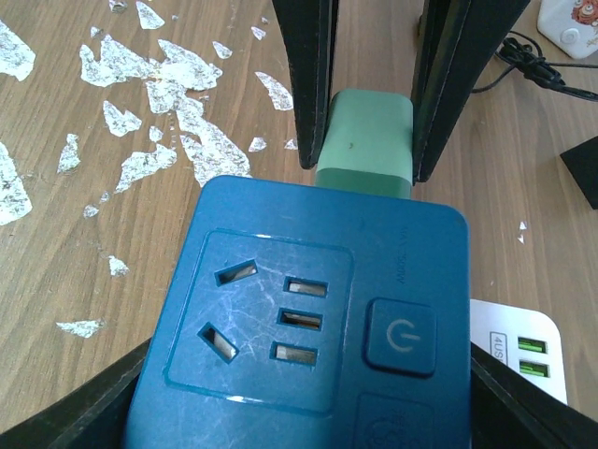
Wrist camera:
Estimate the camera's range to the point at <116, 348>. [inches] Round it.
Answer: The estimated depth of the point at <116, 348> from the camera is 5 inches.
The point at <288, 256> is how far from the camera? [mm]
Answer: The depth of the point at <288, 256> is 73 millimetres.
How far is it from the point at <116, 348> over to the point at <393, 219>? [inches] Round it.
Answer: distance from the point at <116, 348> to the point at <393, 219> is roughly 4 inches
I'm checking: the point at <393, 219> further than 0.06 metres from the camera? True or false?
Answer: true
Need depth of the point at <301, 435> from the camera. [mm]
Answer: The point at <301, 435> lies at roughly 60 millimetres from the camera.
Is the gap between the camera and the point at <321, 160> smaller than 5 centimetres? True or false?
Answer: false
